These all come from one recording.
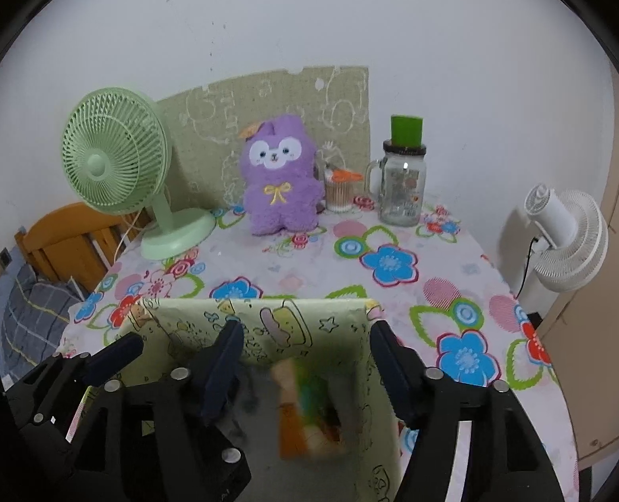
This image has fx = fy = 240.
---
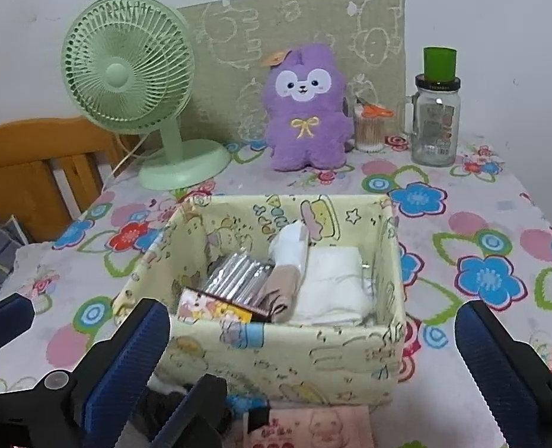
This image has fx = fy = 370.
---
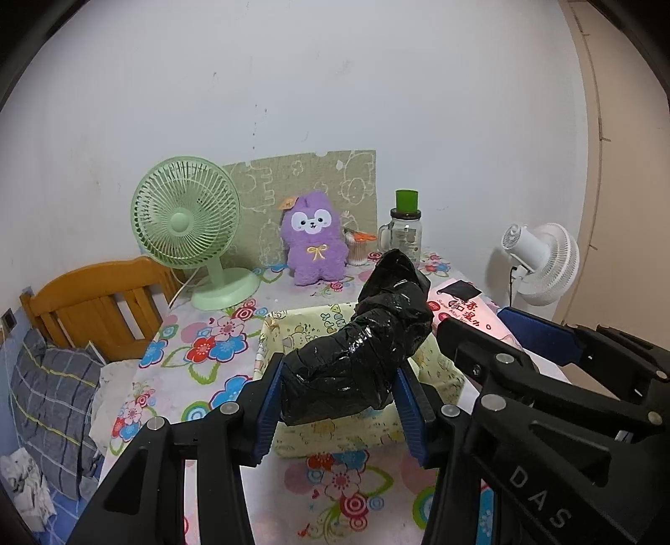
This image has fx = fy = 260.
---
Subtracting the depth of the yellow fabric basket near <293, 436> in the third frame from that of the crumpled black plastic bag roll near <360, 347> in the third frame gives -0.101 m.
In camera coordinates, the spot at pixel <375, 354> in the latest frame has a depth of 0.100 m.
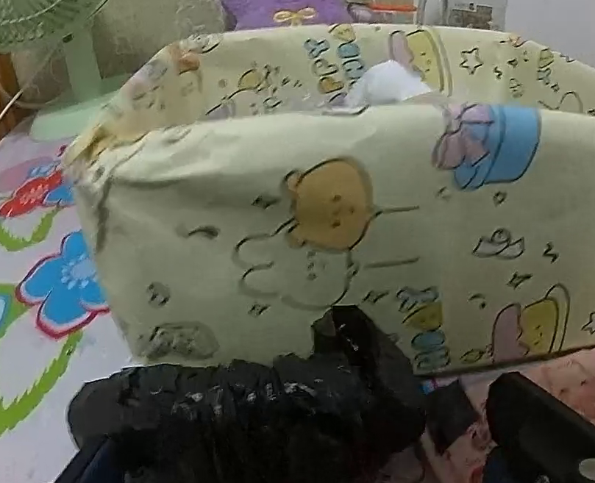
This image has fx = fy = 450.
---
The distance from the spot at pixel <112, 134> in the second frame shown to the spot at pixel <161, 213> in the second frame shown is 0.299 m.
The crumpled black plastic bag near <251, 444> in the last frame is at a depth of 0.100 m.
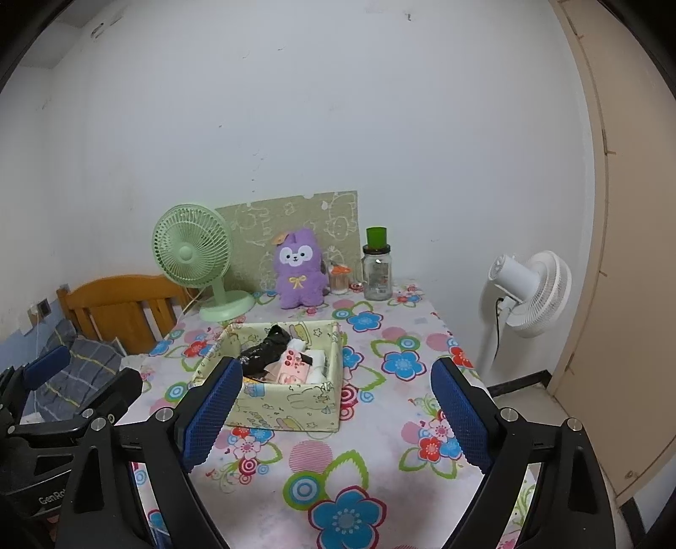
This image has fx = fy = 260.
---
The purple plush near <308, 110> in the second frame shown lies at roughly 0.545 m from the camera.
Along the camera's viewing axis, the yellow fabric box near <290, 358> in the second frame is 0.216 m out.
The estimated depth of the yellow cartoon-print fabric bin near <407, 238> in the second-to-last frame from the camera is 0.110 m.
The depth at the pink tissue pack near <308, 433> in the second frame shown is 0.229 m.
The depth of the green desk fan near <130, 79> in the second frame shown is 0.442 m.
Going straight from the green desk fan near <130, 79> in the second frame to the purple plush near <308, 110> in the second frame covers 0.272 m.
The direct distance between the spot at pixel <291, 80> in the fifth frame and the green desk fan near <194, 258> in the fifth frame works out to 0.564 m.
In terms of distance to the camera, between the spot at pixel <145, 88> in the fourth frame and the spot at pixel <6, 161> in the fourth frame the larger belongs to the spot at pixel <6, 161> in the fourth frame.
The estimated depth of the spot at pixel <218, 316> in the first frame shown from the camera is 0.164 m.
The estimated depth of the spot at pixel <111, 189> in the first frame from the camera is 0.265 m.
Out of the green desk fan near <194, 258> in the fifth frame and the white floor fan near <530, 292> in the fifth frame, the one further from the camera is the white floor fan.
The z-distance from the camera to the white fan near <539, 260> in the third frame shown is 0.614 m.
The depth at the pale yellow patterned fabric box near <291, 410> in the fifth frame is 0.300 m.
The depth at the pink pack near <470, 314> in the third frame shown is 0.128 m.
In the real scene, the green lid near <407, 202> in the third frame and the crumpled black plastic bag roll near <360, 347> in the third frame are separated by 0.504 m, point to point.
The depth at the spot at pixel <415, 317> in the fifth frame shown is 0.584 m.
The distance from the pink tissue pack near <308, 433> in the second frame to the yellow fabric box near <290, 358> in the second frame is 0.068 m.
